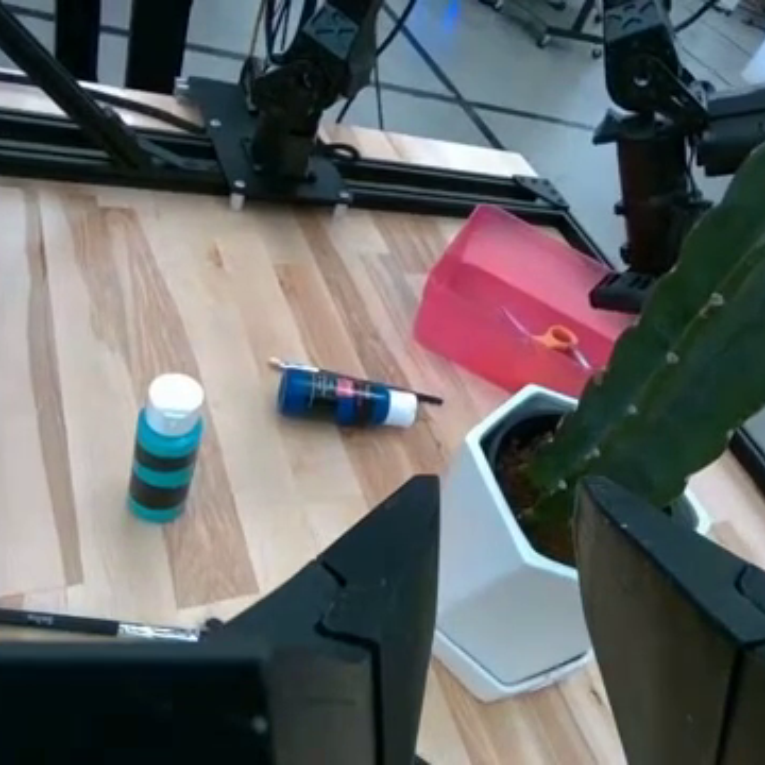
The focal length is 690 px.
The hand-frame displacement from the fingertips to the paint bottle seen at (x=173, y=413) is 15.1 cm left, 8.3 cm down and 23.3 cm forward.
